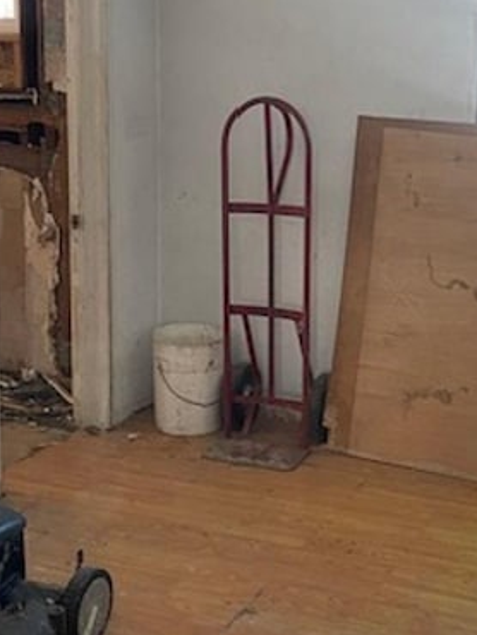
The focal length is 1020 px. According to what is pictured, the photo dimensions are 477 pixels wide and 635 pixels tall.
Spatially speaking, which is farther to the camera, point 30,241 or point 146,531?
point 30,241

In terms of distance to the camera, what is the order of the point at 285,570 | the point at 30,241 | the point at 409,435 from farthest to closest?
the point at 30,241 > the point at 409,435 > the point at 285,570

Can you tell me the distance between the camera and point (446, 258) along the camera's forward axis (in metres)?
3.66

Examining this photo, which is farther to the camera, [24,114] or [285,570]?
[24,114]

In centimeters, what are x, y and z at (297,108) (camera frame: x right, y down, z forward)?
(23, -81, 393)

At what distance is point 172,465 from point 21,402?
0.95 m

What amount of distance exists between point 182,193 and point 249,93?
51 centimetres

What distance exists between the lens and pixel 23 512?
138 inches

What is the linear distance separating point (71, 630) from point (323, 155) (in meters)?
2.05

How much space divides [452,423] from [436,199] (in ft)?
2.66

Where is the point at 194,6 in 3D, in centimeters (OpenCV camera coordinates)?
(-18, -125, 402)

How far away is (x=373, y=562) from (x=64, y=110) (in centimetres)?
227

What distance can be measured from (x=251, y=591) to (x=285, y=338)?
138 cm

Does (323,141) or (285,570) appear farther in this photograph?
(323,141)

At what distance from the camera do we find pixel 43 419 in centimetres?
432

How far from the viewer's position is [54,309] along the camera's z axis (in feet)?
15.0

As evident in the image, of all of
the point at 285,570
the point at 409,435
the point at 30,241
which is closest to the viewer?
the point at 285,570

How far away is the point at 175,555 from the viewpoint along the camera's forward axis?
319cm

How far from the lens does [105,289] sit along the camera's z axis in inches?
159

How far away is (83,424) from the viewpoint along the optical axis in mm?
4218

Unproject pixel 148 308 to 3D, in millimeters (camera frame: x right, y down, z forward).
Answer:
(-372, -45, 4329)

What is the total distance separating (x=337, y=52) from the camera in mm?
3811

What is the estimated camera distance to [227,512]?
3.47m
